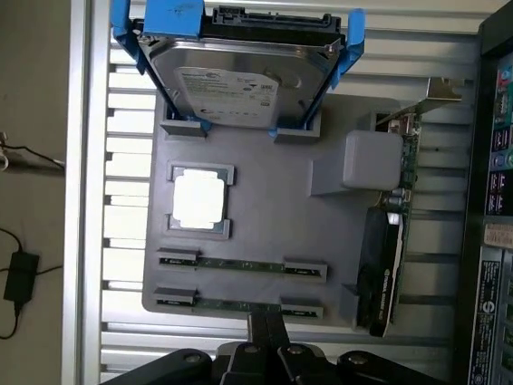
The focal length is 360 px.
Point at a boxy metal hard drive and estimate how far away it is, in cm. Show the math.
Location: (230, 67)
Endpoints: (134, 58), (344, 72)
Apparent size = sqrt((344 - 134)^2 + (72 - 58)^2) = 210 px
Actual size ≈ 11.1 cm
Depth = focal length * actual size / apparent size = 360 * 11.1 / 210 = 19.0 cm
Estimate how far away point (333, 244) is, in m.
0.317
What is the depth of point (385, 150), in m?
0.177
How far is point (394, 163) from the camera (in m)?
0.177
